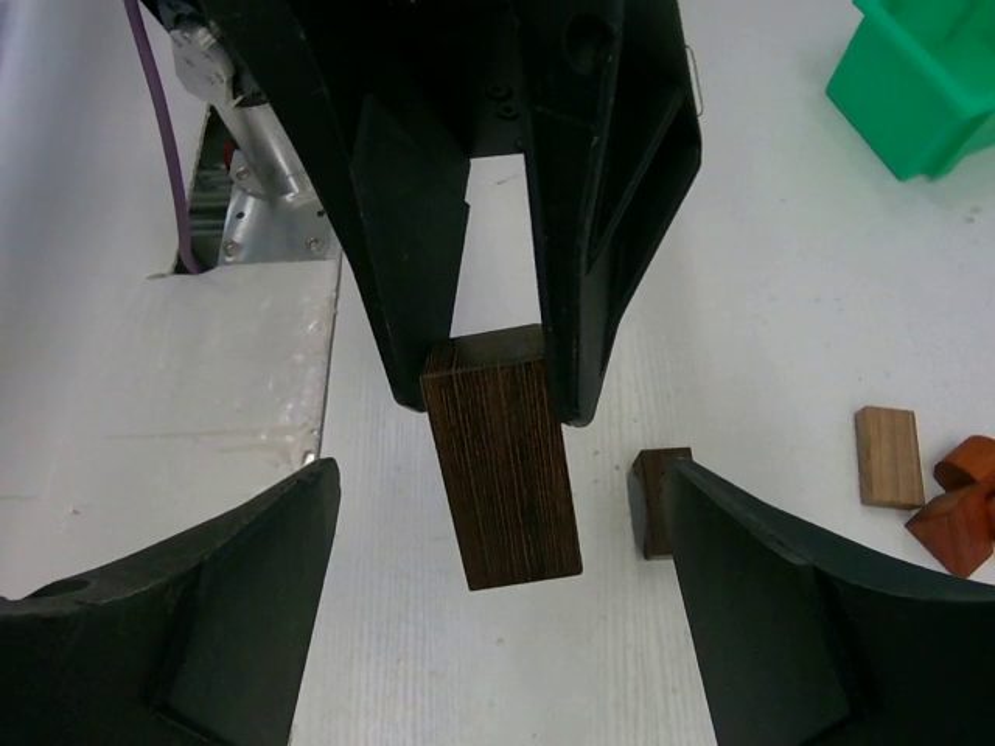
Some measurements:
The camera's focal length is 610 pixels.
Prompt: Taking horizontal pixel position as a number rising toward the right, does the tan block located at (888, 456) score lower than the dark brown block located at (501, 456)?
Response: no

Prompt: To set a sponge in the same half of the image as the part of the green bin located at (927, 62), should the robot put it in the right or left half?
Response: right

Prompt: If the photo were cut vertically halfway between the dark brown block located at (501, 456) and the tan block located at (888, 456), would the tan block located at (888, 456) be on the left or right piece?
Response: right

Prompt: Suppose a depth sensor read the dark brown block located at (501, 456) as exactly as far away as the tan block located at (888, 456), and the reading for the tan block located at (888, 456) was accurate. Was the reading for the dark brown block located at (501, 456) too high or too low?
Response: too high

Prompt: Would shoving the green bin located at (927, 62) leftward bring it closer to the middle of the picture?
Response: yes

